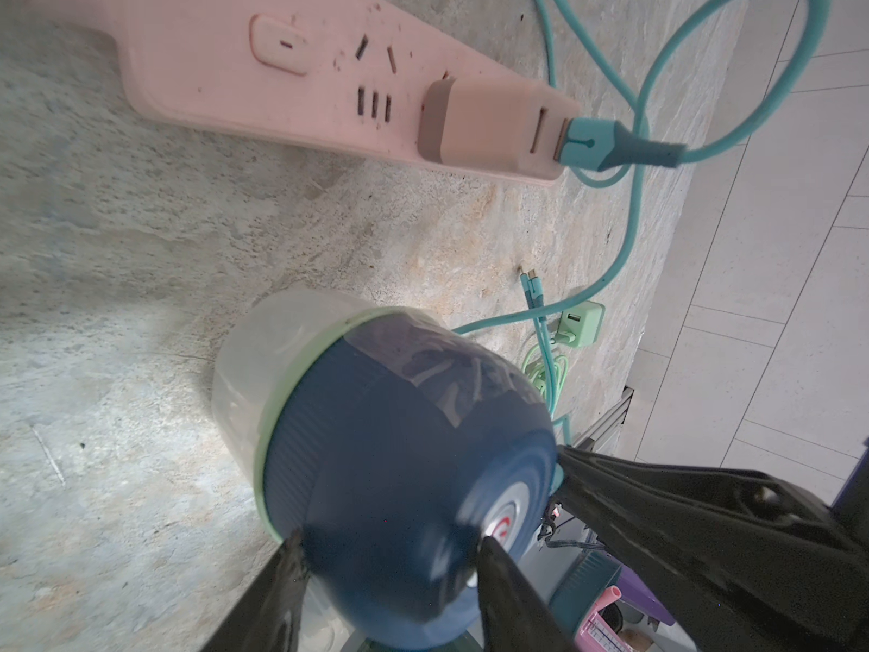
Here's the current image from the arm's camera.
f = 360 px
the pink power strip seen at 246,68 side relative to gripper (left/right)	left
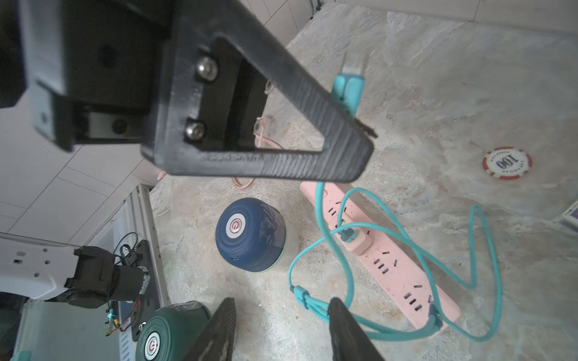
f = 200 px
the pale adapter seen at 360,242 side relative to gripper (left/right)	right
